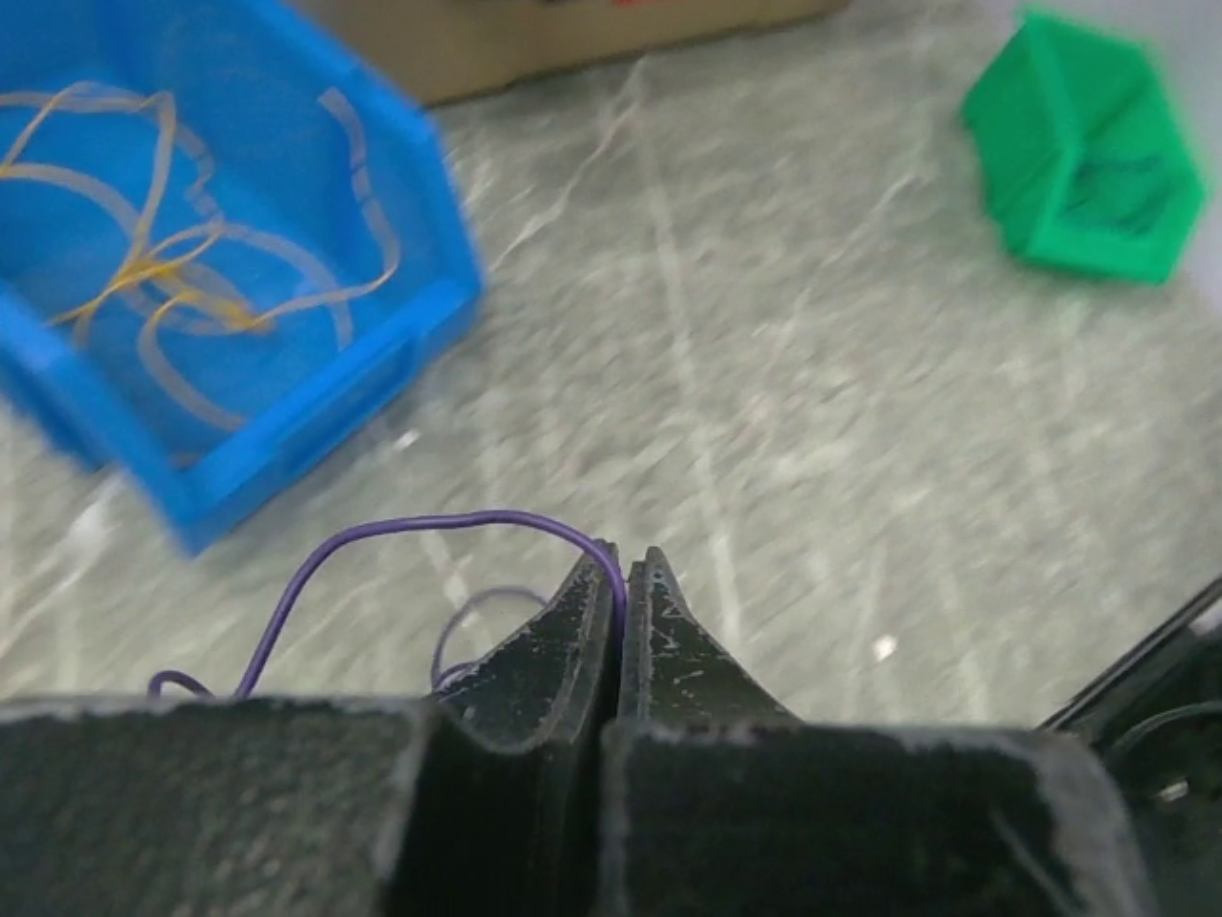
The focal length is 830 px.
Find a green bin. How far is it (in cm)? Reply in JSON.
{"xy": [1087, 96], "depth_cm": 61.9}
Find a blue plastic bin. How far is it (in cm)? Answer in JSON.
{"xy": [12, 253], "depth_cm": 33.4}
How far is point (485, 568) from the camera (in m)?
0.351
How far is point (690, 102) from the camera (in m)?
0.520
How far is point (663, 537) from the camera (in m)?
0.385
